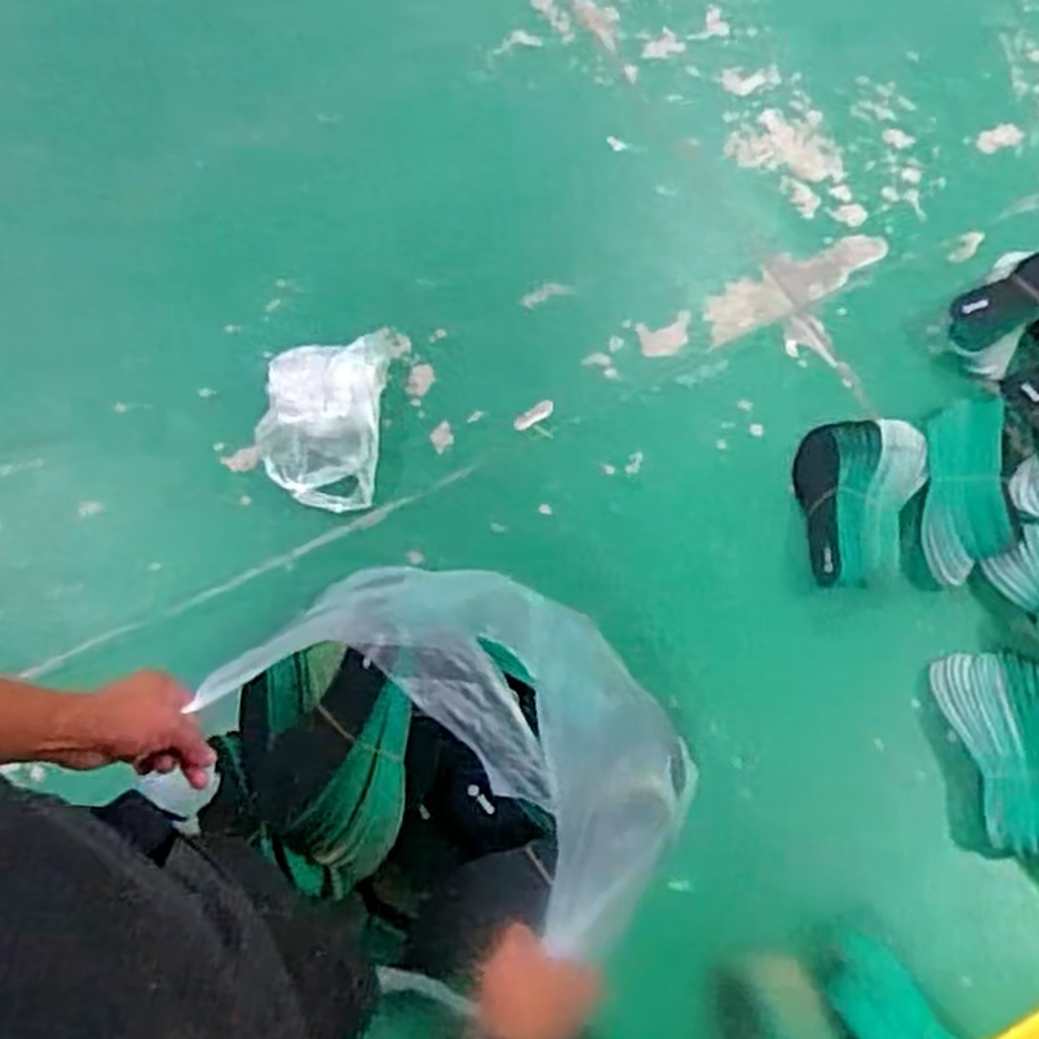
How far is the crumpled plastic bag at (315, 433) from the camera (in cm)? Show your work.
Edge pixels: (332, 344), (333, 513)
Actual span ≈ 26.3 cm
Span in pixels = √((333 - 332)² + (513 - 344)²) = 169 px
Focal length ≈ 1010 px
Depth = focal length · actual span / span in pixels = 1010 · 26.3 / 169 = 157.2 cm
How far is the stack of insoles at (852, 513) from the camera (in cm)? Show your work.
Edge pixels: (860, 420), (860, 585)
Actual span ≈ 25.1 cm
Span in pixels = 585 - 420 = 165 px
Depth = focal length · actual span / span in pixels = 1010 · 25.1 / 165 = 153.6 cm
